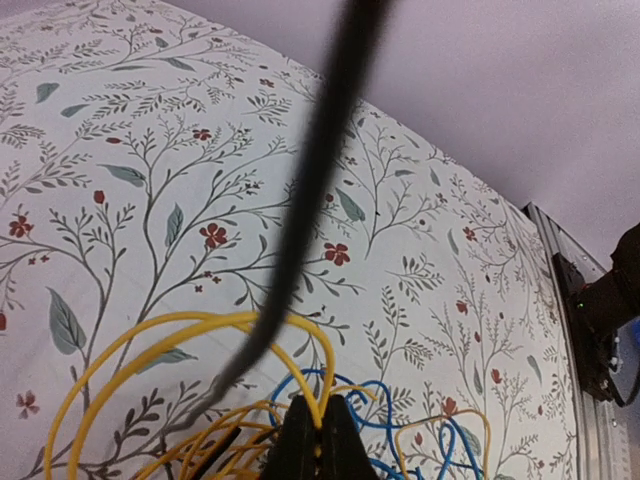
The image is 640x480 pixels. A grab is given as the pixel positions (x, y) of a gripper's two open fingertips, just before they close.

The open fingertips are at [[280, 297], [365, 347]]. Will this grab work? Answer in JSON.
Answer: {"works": false, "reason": "slips"}

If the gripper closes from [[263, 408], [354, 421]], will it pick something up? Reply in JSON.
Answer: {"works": false, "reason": "misses"}

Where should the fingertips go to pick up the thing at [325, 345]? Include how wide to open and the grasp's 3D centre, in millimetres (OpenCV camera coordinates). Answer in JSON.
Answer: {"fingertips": [[265, 331], [358, 377]], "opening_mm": 51, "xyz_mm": [-2, 57, 154]}

